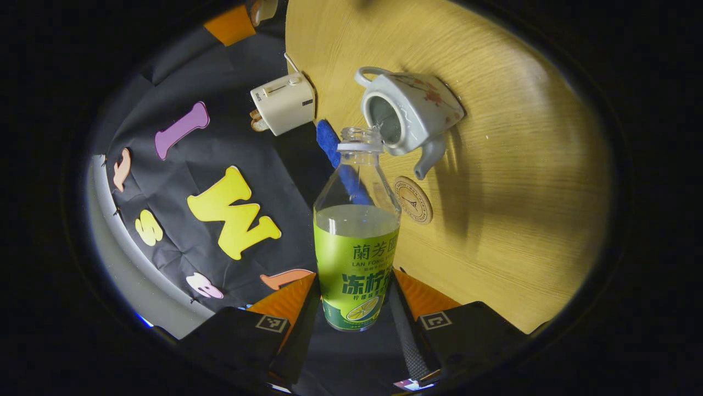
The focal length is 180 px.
How far back from the open teapot near [409, 113] is the surface at [289, 174] along the optical axis (centimeters)?
Answer:
44.9 cm
For the coaster near [413, 199] and the surface at [421, 246], which is farther from the camera?
Answer:
The surface at [421, 246]
How long would a straight line from the coaster near [413, 199] to the open teapot near [409, 113] be (centimeters)?
Answer:
21.5 cm
Find which of the surface at [467, 205] and the surface at [360, 193] lies farther from the camera.
Answer:
The surface at [467, 205]
So how far is the surface at [289, 174] from the surface at [456, 245] (centimeters)?
Answer:
51.0 cm
Please compute the straight-line distance between the surface at [360, 193] and the surface at [467, 205]. Answer in centimeters.
Answer:
15.7 cm
